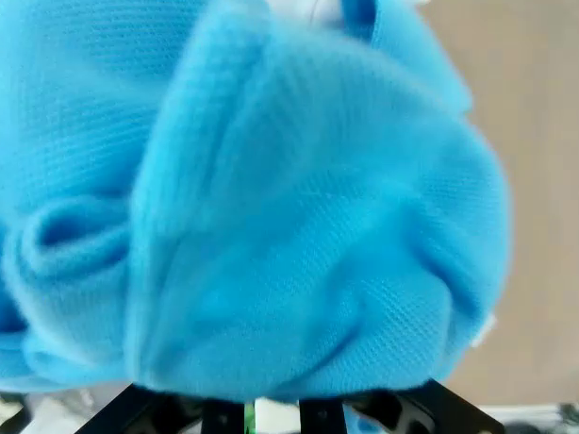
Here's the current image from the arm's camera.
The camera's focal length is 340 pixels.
1. Does the spot at pixel (546, 108) sit beyond the 100 millimetres mark from the camera?
Yes.
2. Compared with the spot at pixel (482, 349), is the spot at pixel (551, 231) farther from the camera?
No.
3. Tell me if the spot at pixel (534, 273) is nearer to the camera than 400 millimetres.
Yes.
4. How far is the spot at pixel (558, 404) from me, looking through this camera, in millimetres? Don't use digits.
Two hundred fifty-four millimetres.
5. camera to the spot at pixel (567, 258) distance pls
(Unit: millimetres) Don't use digits.
Two hundred twelve millimetres.
